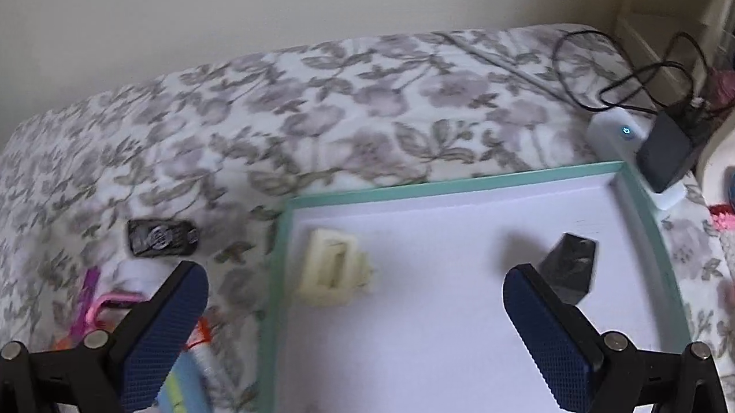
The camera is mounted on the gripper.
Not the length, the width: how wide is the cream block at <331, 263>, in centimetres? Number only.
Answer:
4.8
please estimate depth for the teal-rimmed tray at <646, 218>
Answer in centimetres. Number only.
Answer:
21.1
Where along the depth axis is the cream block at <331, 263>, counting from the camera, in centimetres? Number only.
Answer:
24.2
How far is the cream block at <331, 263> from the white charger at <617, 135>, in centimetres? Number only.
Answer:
27.6
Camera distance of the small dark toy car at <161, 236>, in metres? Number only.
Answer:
0.258
